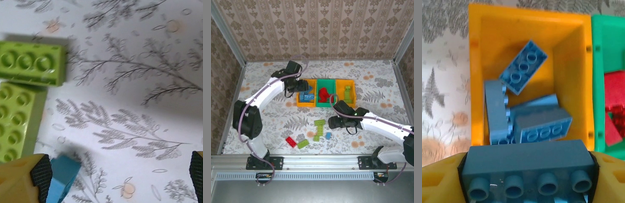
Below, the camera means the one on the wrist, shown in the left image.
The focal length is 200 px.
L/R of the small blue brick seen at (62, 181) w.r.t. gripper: left
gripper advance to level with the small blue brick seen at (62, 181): 3 centimeters
